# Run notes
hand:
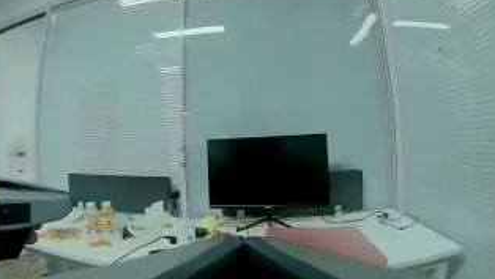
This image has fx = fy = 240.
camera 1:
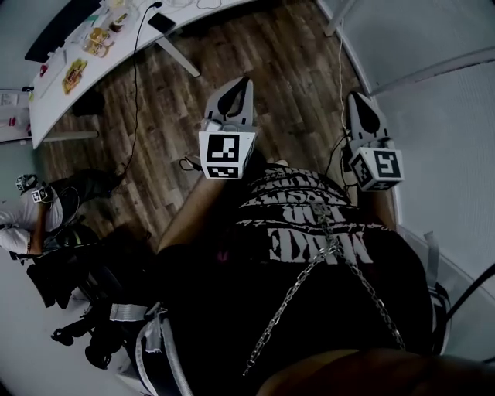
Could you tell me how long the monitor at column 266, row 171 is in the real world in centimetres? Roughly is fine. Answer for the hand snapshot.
~61 cm
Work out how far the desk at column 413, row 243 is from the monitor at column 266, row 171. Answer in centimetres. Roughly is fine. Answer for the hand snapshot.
~74 cm
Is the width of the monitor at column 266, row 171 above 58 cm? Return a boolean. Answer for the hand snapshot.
false
